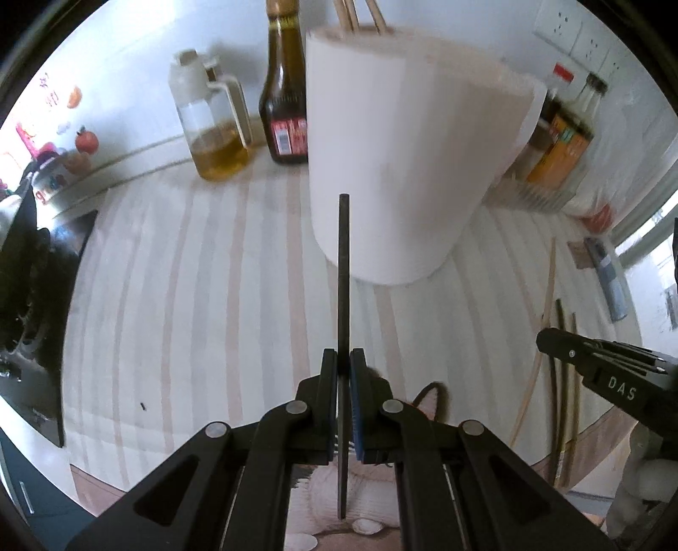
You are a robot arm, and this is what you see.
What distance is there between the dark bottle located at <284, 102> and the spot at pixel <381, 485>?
39 cm
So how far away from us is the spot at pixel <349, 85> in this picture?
10 cm
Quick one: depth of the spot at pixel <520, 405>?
21 cm
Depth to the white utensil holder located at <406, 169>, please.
13 cm
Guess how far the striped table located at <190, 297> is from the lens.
24 cm
